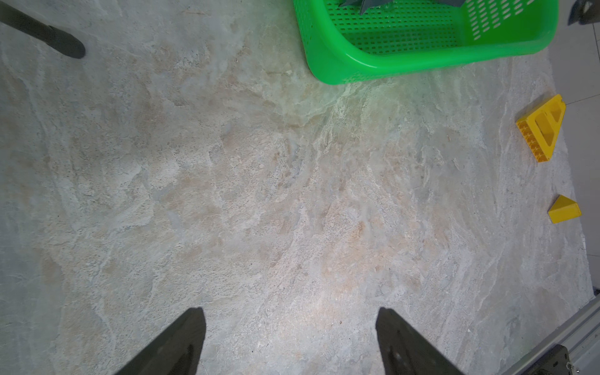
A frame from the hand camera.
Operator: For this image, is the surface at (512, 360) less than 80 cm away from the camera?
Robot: yes
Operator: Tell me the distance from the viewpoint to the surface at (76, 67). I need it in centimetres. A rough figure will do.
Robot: Roughly 20 cm.
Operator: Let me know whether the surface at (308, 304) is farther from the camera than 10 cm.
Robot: yes
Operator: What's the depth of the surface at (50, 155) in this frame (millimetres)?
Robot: The camera is 191 mm from the surface at (50, 155).
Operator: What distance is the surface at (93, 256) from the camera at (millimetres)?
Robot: Its depth is about 198 mm.
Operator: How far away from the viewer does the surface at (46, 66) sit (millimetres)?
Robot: Around 193 mm.
